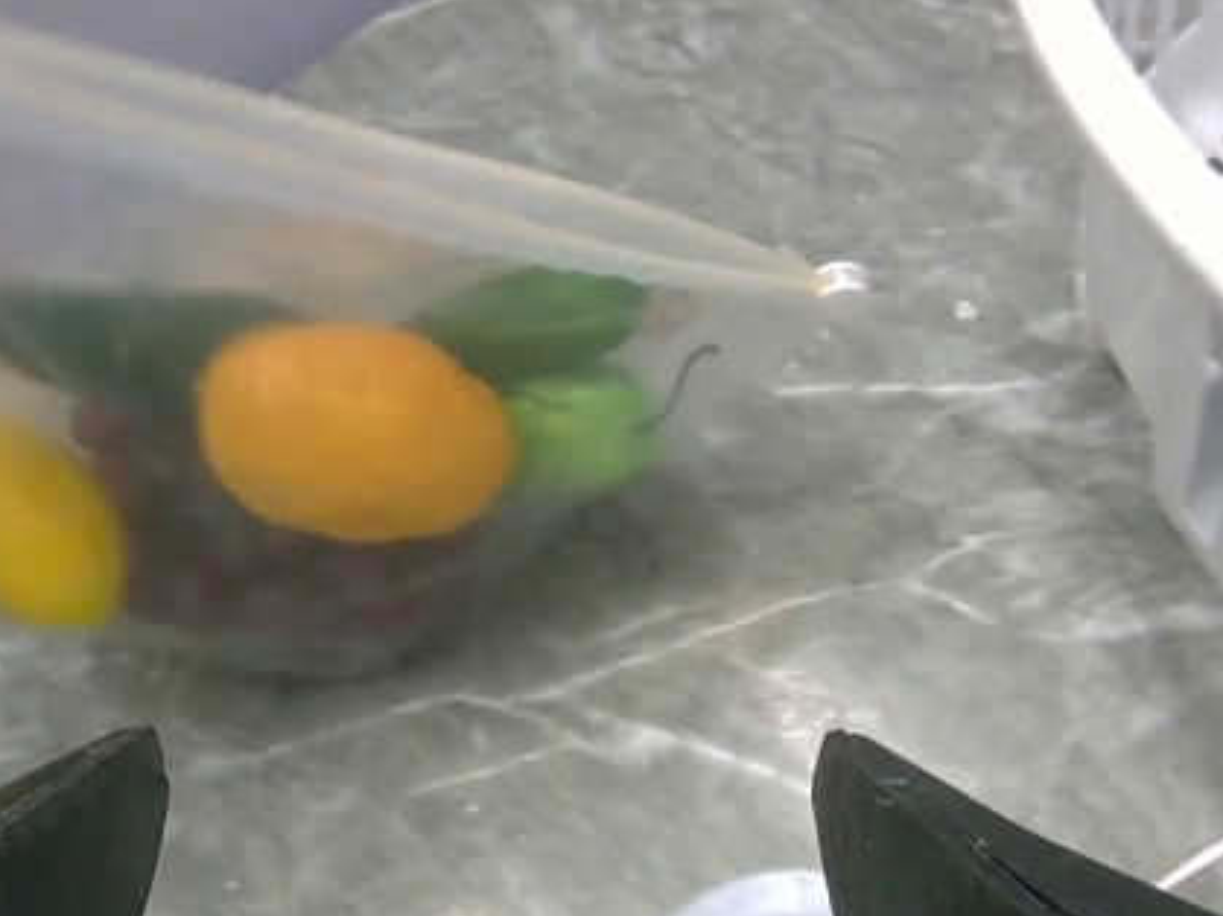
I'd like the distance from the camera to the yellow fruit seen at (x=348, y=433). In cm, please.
around 30.5 cm

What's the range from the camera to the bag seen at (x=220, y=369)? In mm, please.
around 314 mm

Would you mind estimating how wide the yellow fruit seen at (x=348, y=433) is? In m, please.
around 0.087 m

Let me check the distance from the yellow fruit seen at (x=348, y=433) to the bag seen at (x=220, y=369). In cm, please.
around 4.2 cm

